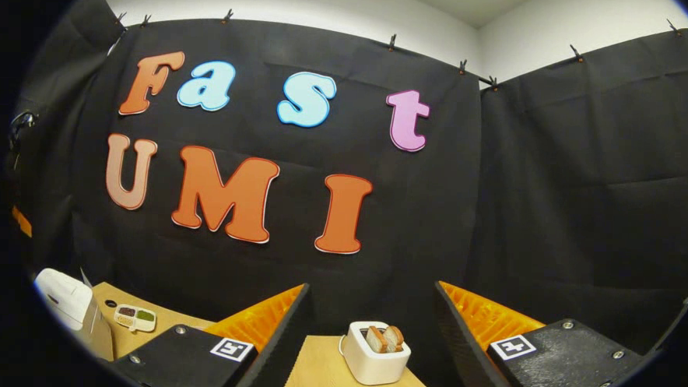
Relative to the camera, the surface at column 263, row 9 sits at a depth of 132.6 cm.
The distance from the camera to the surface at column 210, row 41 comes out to 76.7 cm.
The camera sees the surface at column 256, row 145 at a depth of 79.7 cm.
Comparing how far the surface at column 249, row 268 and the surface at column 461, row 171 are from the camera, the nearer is the surface at column 249, row 268.
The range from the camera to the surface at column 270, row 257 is 79.4 cm.
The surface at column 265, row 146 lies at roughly 80.5 cm from the camera.
